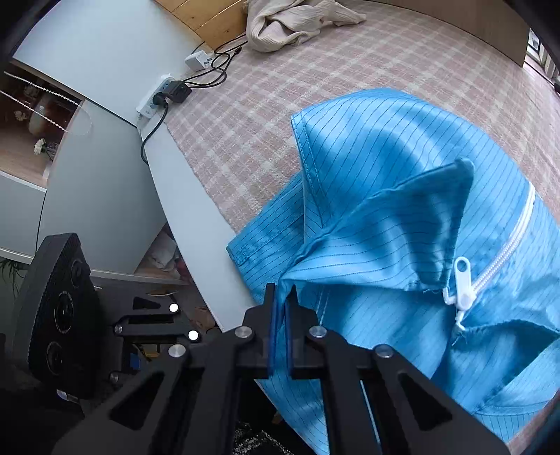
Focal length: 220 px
> Depth reading at point x=407, y=228? I need it in cm. No need to be exact. Answer in a sentence.
In camera coordinates, point x=407, y=228 has a depth of 10 centimeters.
> Along the viewing direction, how far away is point x=386, y=287? I need it in cm. No need to be exact. Answer in a sentence.
The picture puts point x=386, y=287 at a depth of 10 centimeters.
> How much distance separates the camera from point x=224, y=291? I need it in cm. No need to be exact. Answer in a sentence.
The distance between the lens and point x=224, y=291 is 21 centimeters.
> Length of the straight line joining point x=315, y=153 and point x=134, y=230? I need it in cm. No need to be exact. Tell me briefly.
Straight-line distance, point x=315, y=153 to point x=134, y=230: 82 centimeters.
> Say how far point x=145, y=303 is from point x=150, y=273. I need it in cm. No need to be exact. Answer in a sentence.
Point x=145, y=303 and point x=150, y=273 sit about 99 centimeters from each other.
> Between point x=145, y=303 and point x=134, y=230, what's closest to the camera? Answer in a sentence.
Of point x=145, y=303 and point x=134, y=230, the shallower in depth is point x=145, y=303.
